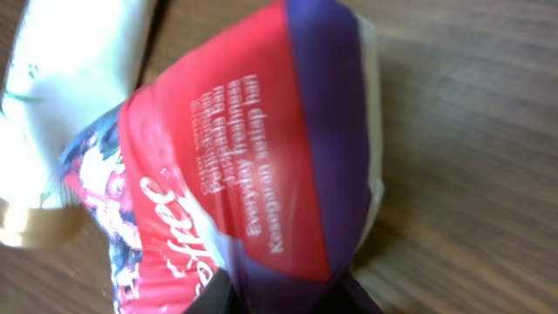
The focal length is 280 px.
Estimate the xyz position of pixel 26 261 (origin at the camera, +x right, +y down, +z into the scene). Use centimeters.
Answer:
(-20.1, 8.5, 22.6)

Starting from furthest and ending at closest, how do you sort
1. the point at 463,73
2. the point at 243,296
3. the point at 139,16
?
the point at 139,16
the point at 463,73
the point at 243,296

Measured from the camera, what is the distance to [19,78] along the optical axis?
126mm

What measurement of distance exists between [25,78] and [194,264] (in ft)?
0.38

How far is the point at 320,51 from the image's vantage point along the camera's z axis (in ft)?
0.21

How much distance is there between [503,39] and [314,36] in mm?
89

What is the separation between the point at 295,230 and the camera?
0.208ft

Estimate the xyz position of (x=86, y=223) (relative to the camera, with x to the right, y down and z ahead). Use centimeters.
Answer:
(-13.2, 4.7, 19.5)

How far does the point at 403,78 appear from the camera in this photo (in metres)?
0.12

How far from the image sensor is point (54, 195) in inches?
5.80

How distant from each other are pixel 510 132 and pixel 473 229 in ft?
0.14

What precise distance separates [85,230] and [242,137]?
0.626 feet

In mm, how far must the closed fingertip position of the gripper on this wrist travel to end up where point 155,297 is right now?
45

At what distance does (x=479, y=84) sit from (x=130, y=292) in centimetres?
15.5

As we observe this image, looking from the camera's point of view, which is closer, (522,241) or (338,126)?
(338,126)

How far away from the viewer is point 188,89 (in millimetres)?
74

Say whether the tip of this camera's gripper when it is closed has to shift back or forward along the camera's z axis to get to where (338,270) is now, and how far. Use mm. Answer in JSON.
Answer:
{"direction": "back", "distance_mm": 30}

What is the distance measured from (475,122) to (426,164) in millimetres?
24

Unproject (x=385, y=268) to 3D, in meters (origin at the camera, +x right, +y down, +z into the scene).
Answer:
(0.051, 0.053, 0.132)

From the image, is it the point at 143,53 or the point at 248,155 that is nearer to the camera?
the point at 248,155

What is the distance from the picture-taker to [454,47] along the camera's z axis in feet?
0.36

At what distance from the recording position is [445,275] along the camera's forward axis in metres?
0.12

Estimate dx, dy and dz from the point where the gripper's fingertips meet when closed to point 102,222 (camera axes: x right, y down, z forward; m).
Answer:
(-0.065, -0.010, 0.010)

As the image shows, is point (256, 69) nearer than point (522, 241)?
Yes

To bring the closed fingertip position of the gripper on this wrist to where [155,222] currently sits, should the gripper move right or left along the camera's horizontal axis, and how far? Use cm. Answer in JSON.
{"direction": "left", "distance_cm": 4.0}

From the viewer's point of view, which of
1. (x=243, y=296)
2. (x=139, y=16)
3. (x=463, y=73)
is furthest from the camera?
(x=139, y=16)

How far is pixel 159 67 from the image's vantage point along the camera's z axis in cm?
15.8
